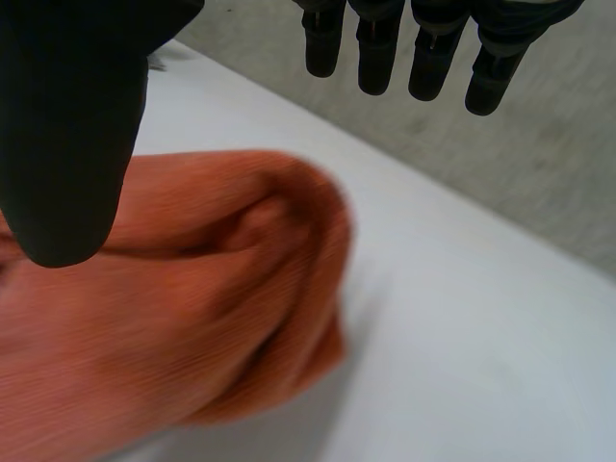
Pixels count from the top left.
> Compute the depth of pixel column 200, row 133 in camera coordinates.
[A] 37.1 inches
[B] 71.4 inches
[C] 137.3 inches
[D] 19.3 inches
[D] 19.3 inches
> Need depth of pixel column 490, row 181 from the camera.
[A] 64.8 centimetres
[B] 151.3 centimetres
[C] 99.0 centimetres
[A] 64.8 centimetres
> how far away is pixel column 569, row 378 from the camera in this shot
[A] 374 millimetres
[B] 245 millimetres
[A] 374 millimetres
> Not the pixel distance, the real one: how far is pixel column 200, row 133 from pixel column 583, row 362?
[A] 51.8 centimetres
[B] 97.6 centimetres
[A] 51.8 centimetres
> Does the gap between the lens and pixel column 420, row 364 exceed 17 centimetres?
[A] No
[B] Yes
[B] Yes
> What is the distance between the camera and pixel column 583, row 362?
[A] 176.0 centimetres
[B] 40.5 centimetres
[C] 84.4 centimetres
[B] 40.5 centimetres
